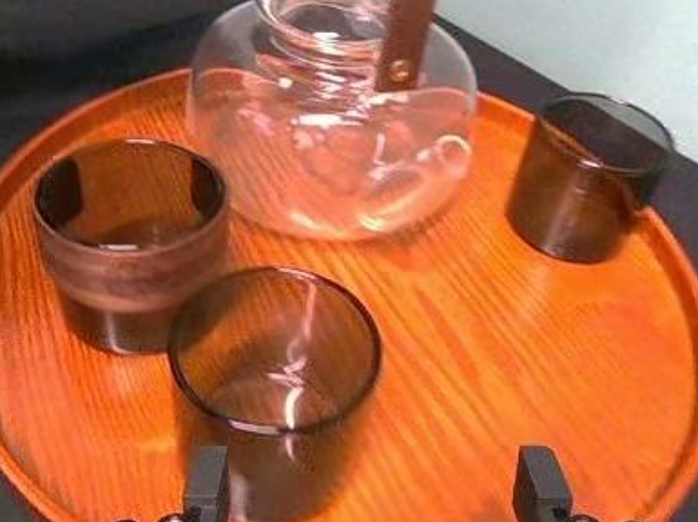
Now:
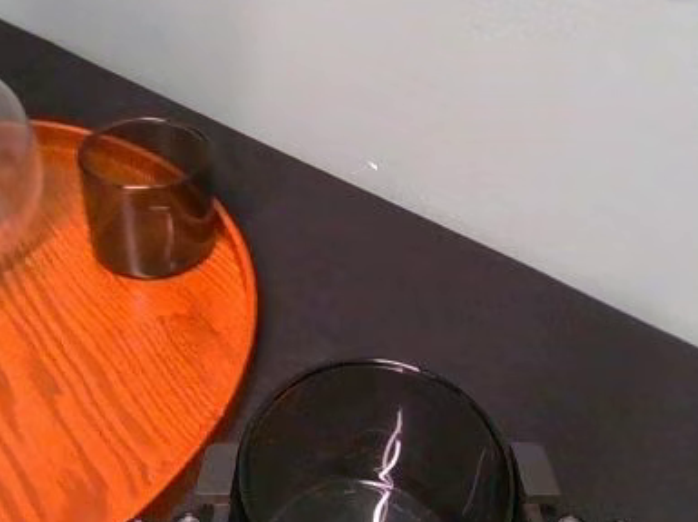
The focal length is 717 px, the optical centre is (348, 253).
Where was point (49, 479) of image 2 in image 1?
hidden
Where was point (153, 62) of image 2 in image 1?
[518, 26]
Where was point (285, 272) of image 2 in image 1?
out of view
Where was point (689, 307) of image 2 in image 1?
out of view
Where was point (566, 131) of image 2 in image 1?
out of view
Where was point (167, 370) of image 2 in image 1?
[616, 363]
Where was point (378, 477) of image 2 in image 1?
out of view
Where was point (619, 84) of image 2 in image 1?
out of view
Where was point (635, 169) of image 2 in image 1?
out of view
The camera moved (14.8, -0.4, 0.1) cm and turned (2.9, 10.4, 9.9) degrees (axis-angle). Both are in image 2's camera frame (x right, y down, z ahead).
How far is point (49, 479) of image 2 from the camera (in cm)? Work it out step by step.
In image 1: hidden, so can't triangulate
Estimated depth ≈ 27.3 cm
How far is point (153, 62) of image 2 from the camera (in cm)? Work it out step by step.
In image 1: (518, 26)
Lens distortion: small
With the camera's turn undone = (518, 26) rotated by (-2.9, -10.4, -9.9) degrees = (347, 56)
Disparity in x = 347 - 153 = 194 px
Pixels from centre = 347 - 348 = -1 px
Depth = (focal length · move right - pixels from centre · move ahead) / disparity = (717 · 14.8 - (-1) · 0.1) / 194 = (10611.6 - (-0.1)) / 194 = 10611.7 / 194 = 54.7 cm
